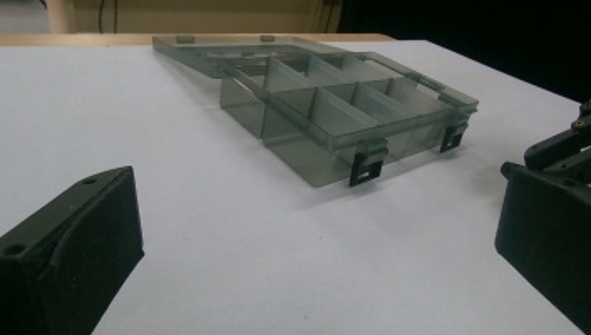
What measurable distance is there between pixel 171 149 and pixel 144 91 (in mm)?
94

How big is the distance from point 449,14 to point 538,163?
3.934 ft

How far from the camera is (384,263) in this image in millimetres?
198

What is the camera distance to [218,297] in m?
0.16

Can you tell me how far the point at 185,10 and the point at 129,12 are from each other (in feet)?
0.75

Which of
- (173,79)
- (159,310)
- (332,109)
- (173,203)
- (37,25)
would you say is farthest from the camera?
(37,25)

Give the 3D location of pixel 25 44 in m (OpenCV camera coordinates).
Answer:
(-0.291, -0.133, 0.378)

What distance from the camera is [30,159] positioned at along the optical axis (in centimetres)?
20.3

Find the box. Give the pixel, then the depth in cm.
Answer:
(344, 104), 26.5 cm

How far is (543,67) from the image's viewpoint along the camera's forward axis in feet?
3.58

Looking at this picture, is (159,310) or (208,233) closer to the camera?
(159,310)

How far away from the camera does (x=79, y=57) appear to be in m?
0.33

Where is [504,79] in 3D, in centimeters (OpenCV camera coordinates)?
(33.4, -14.0, 59.5)

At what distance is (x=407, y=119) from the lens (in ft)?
0.86

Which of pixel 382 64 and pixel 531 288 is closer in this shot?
pixel 531 288

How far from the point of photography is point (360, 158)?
236 mm

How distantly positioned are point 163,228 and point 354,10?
1.64 meters

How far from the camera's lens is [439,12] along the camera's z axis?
4.311 feet
